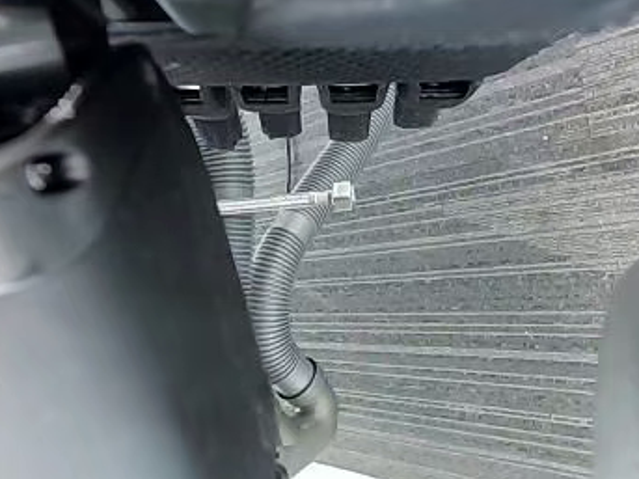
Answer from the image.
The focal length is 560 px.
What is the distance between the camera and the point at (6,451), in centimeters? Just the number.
5.6
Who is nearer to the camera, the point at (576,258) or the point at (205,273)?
point at (205,273)
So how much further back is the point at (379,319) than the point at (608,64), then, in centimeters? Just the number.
29.8
